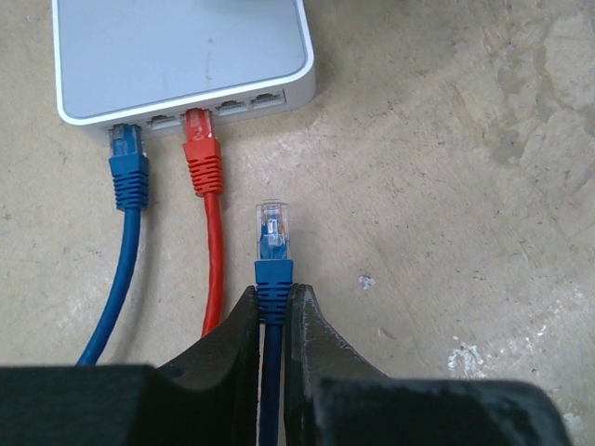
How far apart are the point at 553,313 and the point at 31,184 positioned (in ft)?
0.73

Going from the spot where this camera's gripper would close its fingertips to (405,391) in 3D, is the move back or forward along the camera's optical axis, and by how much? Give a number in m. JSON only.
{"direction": "back", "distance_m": 0.114}

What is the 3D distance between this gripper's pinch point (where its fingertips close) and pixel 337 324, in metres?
0.03

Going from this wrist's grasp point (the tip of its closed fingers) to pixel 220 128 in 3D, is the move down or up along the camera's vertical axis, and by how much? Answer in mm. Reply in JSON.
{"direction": "up", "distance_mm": 67}

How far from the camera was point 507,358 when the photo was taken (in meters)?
0.15

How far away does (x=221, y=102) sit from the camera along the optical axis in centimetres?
16.5

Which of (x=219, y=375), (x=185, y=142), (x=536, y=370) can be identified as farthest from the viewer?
(x=185, y=142)

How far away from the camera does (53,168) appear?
0.18 meters

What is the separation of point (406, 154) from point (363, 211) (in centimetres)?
3.0

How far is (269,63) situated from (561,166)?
12.4 cm

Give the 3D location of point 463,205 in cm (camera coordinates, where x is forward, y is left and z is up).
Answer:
(15.9, -6.7, 0.7)

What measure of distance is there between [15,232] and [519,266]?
209 millimetres

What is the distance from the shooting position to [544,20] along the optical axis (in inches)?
6.79

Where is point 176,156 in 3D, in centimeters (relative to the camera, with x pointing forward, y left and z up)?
(17.4, 5.2, 2.9)

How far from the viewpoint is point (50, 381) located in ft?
0.11

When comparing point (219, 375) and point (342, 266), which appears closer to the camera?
point (219, 375)

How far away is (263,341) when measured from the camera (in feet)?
0.43

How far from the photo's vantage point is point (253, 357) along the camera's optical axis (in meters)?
0.10

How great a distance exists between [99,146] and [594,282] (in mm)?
211

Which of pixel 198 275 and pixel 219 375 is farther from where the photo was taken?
pixel 198 275

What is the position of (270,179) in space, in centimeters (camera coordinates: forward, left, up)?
(16.8, 1.1, 1.8)

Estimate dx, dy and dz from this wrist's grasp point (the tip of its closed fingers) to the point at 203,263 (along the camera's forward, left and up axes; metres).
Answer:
(0.015, 0.033, 0.009)

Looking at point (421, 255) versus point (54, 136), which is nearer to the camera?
point (421, 255)

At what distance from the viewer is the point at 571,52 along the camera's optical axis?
6.63 inches

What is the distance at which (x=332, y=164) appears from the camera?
16.7 centimetres

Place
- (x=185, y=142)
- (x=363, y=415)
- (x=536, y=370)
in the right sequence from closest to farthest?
(x=363, y=415) < (x=536, y=370) < (x=185, y=142)

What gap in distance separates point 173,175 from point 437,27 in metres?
0.13
